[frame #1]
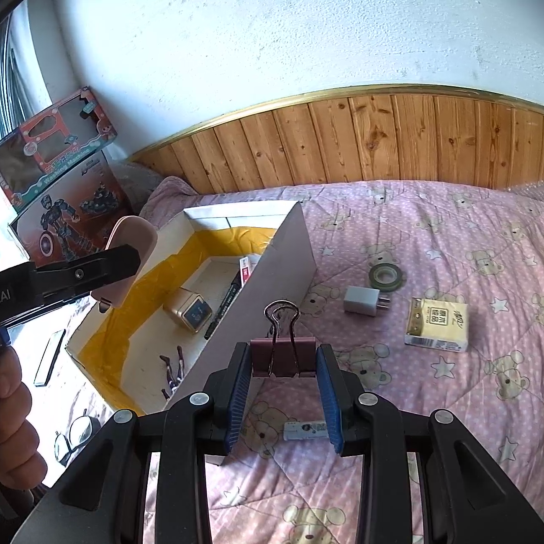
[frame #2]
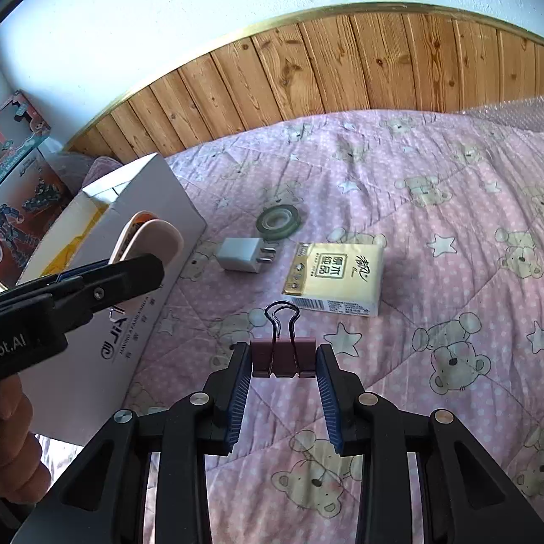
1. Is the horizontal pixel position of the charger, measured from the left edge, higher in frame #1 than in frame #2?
yes
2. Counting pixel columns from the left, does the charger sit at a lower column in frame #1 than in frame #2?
no
